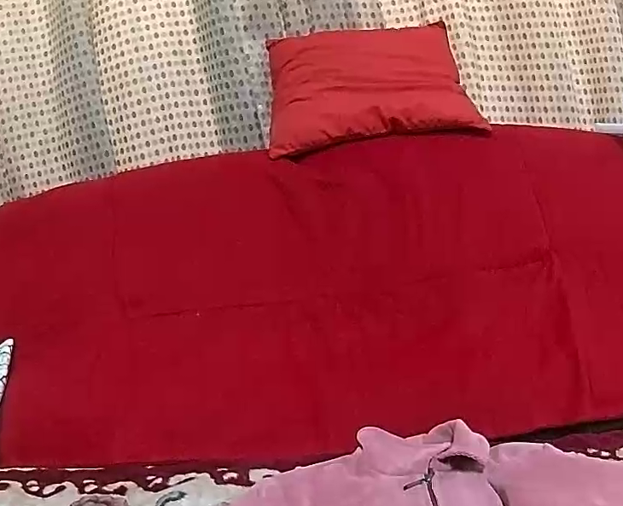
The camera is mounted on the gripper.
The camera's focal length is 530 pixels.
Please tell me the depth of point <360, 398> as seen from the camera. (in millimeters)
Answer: 756 millimeters.
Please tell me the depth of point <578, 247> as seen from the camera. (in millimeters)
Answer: 817 millimeters.
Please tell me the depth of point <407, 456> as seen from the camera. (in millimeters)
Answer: 606 millimeters.
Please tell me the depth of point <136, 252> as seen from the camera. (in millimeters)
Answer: 891 millimeters.
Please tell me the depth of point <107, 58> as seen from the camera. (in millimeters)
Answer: 1072 millimeters.
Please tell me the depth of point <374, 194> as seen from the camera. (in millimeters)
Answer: 884 millimeters.
